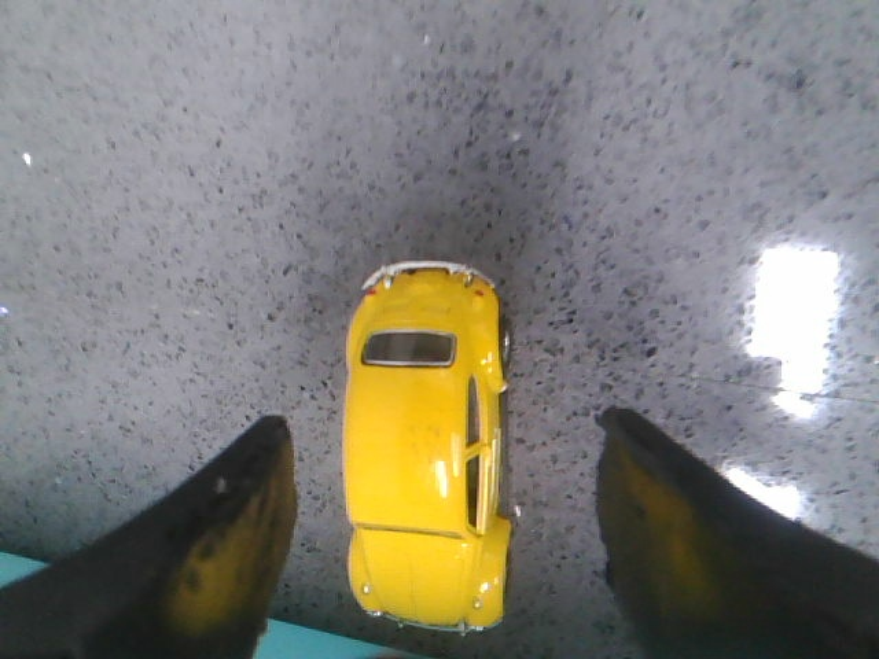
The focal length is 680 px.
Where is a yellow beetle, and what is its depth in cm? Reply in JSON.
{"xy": [429, 343], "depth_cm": 17.5}
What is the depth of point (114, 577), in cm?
6.4
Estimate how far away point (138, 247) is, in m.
0.23
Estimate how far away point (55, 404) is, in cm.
24.8
